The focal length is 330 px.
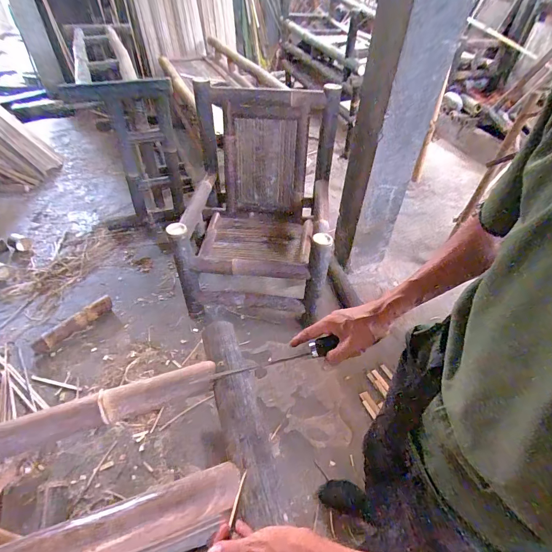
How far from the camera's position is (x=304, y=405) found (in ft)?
4.232

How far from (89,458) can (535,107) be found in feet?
6.805

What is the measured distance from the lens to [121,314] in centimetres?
152.0

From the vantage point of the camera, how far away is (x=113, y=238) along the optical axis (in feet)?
6.212

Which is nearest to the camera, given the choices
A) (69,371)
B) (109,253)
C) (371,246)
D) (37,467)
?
(37,467)

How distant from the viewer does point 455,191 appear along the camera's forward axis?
2.242 meters

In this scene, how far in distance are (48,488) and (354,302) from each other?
144.8 centimetres

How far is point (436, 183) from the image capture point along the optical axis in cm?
240.4

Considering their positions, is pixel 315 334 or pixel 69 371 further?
pixel 69 371

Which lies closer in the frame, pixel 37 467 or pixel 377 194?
pixel 37 467

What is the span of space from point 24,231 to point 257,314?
60.27 inches

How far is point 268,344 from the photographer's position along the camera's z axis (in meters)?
1.490

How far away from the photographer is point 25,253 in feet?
5.821

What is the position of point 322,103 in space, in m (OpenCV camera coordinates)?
(0.194, -0.726, 1.391)

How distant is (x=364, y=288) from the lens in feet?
5.842

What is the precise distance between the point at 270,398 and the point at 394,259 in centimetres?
96.3

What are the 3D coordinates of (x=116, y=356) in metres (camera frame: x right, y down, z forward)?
(-0.668, 0.337, 1.385)

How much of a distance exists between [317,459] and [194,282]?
82.8 centimetres

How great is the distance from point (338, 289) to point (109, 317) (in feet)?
3.704

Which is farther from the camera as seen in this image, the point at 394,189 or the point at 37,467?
the point at 394,189

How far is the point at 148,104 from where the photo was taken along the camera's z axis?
1.945 meters

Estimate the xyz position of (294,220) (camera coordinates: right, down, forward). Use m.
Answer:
(0.093, -0.278, 1.649)

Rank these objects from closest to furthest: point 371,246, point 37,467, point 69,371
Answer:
point 37,467
point 69,371
point 371,246
